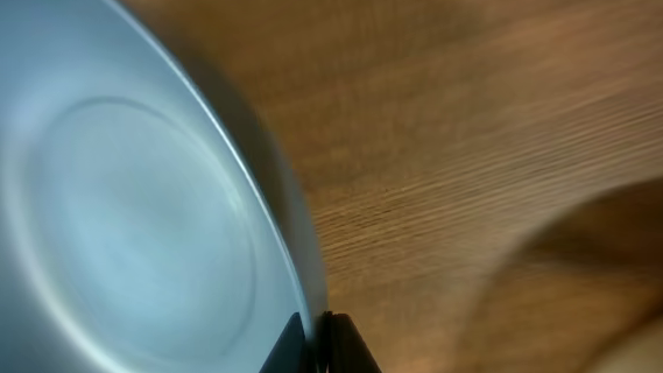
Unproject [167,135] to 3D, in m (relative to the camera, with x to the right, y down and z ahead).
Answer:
(-0.050, -0.015, 0.115)

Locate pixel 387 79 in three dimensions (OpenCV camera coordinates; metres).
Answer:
(0.023, -0.044, 0.157)

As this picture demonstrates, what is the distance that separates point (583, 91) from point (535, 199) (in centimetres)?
4.7

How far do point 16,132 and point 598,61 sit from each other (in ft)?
0.70

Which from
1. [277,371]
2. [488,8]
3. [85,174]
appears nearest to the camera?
[277,371]

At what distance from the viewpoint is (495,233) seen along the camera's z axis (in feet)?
0.54

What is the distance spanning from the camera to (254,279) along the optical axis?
0.387 feet

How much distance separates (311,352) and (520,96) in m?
0.13

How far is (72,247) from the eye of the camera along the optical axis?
13.6 cm

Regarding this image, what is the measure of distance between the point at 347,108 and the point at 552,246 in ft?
0.35

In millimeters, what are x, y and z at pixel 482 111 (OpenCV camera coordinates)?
(62, -31, 156)

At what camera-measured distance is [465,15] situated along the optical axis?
0.15 metres

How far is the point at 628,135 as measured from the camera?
5.99 inches

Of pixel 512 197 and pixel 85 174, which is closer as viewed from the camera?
pixel 85 174

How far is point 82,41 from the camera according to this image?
0.11 meters

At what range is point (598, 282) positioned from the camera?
16.4 centimetres

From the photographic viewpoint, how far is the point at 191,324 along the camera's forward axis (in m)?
0.13

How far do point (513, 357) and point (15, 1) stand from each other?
0.23 metres

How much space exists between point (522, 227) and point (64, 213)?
181mm

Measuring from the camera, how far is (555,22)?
14.7cm

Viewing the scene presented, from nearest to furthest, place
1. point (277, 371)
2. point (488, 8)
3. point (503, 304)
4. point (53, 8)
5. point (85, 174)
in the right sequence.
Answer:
point (277, 371) < point (53, 8) < point (85, 174) < point (488, 8) < point (503, 304)

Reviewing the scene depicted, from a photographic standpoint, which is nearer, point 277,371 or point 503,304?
point 277,371

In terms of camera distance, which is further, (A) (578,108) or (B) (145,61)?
(A) (578,108)
